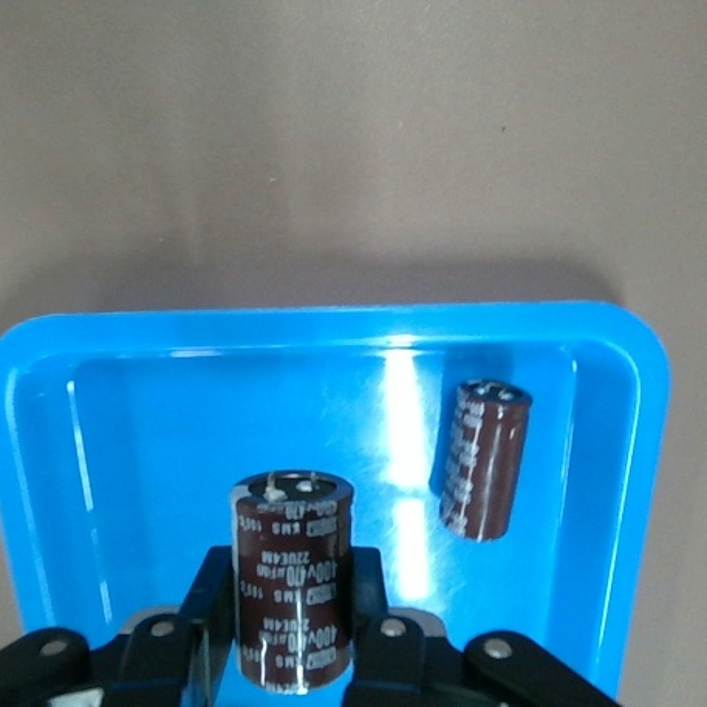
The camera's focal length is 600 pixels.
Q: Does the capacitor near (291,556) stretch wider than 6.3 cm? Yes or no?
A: No
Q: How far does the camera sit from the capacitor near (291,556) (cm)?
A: Around 13.4 cm
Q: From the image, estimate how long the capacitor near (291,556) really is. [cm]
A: Around 5.1 cm
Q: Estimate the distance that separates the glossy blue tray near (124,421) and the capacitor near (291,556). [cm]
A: Around 14.8 cm
